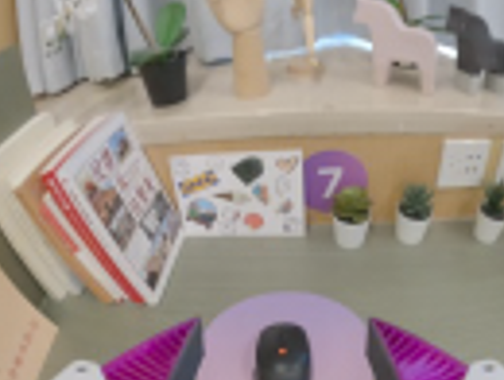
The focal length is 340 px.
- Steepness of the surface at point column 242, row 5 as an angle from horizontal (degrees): 82 degrees
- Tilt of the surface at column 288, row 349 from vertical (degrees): 78 degrees
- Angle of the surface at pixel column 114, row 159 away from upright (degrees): 13 degrees
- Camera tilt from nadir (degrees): 55 degrees
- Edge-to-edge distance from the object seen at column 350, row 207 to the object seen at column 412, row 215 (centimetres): 5 cm
